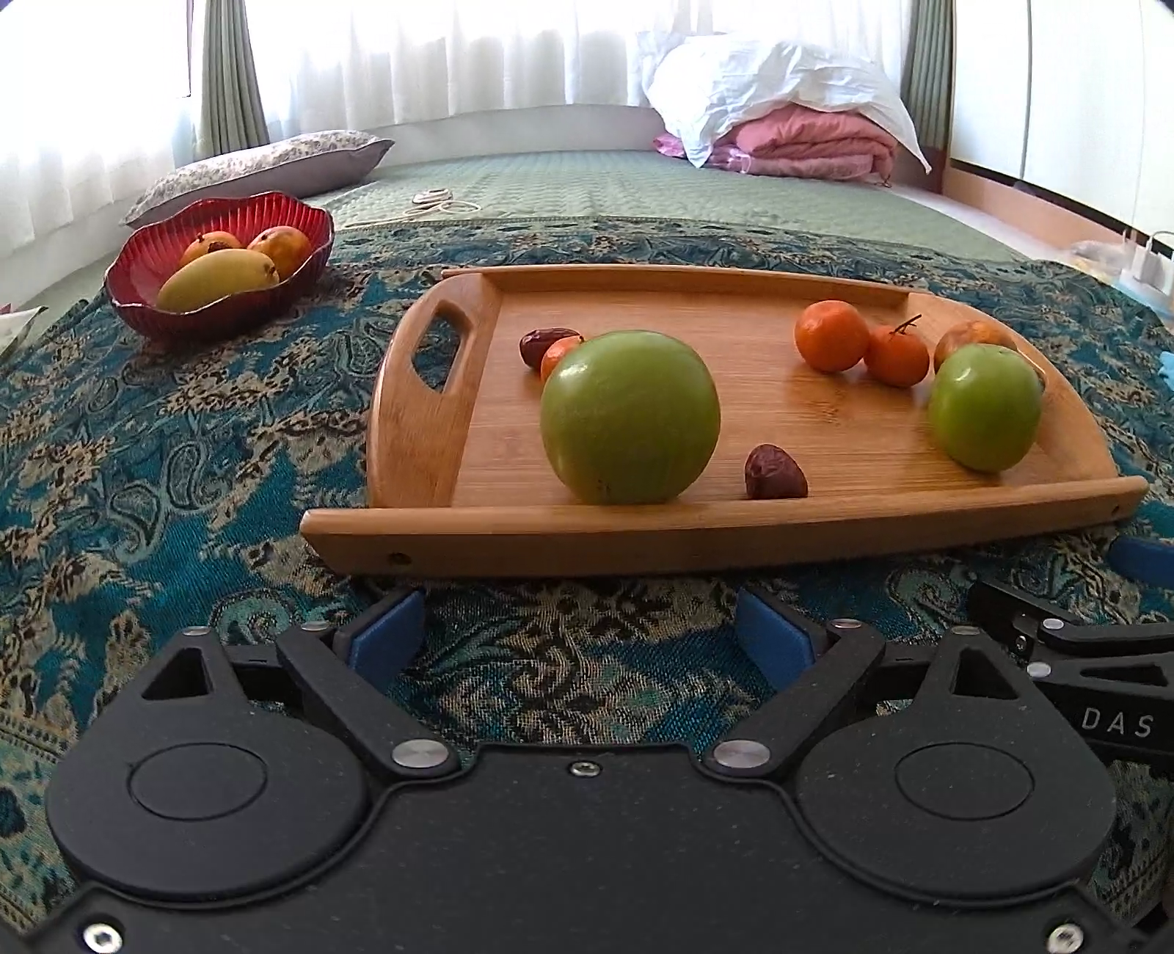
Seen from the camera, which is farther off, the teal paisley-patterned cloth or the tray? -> The teal paisley-patterned cloth
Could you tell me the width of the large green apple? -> Approx. 0.056 metres
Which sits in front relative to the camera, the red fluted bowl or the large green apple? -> The large green apple
